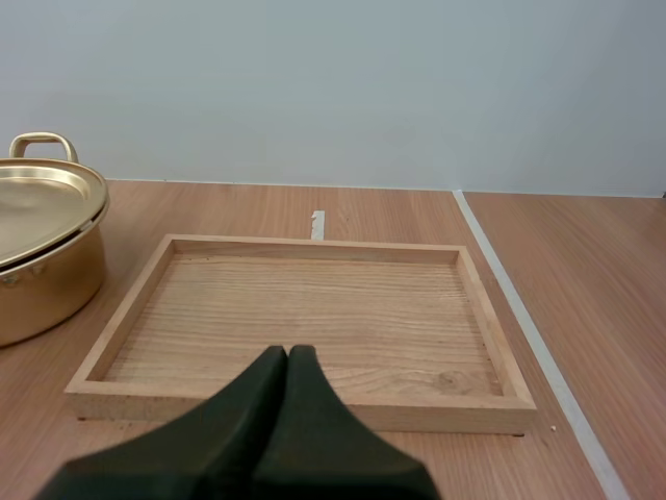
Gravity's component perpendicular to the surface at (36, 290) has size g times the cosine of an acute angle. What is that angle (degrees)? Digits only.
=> 77
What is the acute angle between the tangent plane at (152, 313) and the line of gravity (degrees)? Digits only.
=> 89
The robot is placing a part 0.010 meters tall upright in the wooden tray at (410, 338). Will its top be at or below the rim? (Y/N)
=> Y
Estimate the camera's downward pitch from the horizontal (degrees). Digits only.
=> 35
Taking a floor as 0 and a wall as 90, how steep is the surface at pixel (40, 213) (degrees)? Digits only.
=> 12
